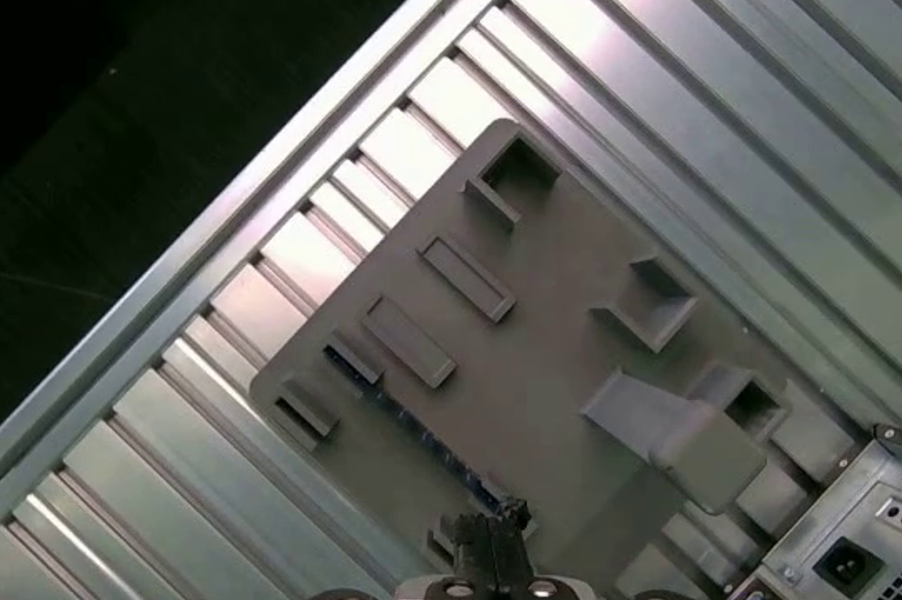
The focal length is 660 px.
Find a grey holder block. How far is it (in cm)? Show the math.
Location: (686, 437)
Opposite edges: (652, 464), (702, 402)
Apparent size = sqrt((702 - 652)**2 + (464 - 402)**2) = 80 px
True size ~ 2.8 cm
Depth = focal length * true size / apparent size = 660 * 2.8 / 80 = 23.1 cm
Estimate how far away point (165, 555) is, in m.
0.359
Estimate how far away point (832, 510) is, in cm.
35.0
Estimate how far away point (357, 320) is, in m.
0.357
